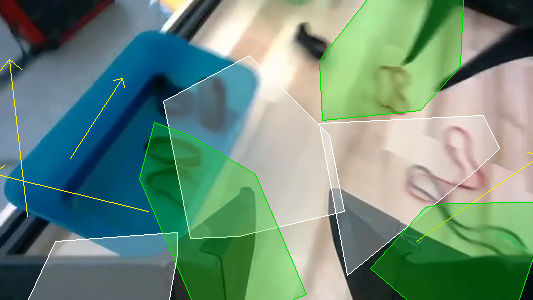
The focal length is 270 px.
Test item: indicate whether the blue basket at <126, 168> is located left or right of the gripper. It's left for the blue basket at <126, 168>.
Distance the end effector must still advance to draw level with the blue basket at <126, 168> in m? Looks like 0.146 metres.
